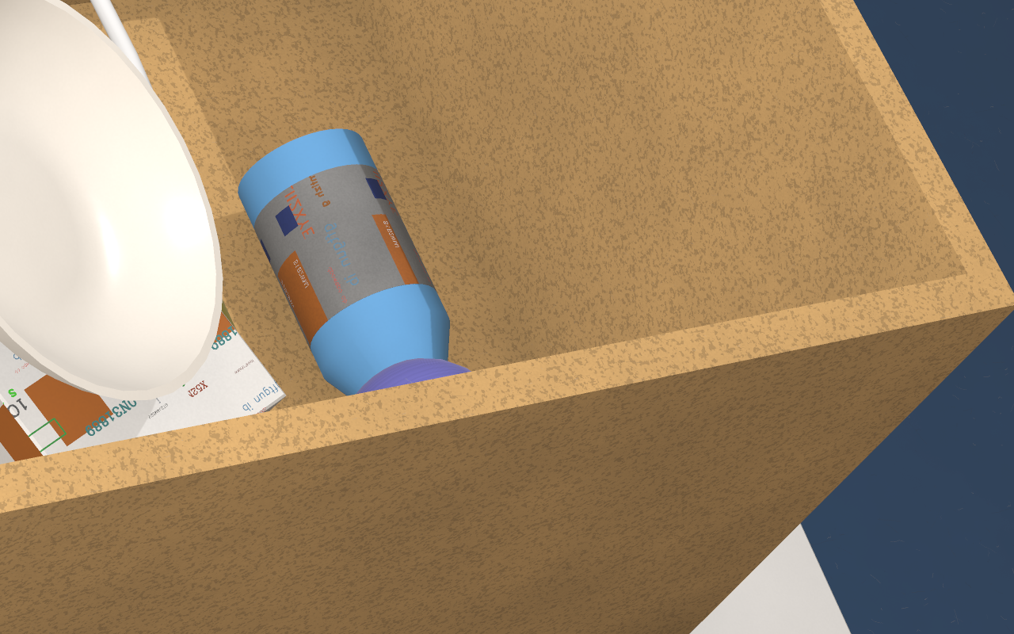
- depth to the bottle located at column 344, row 257: 1.33 metres.
- range to the spot at pixel column 255, row 1: 1.43 metres.
- the spot at pixel column 385, row 74 range from camera: 1.44 metres.
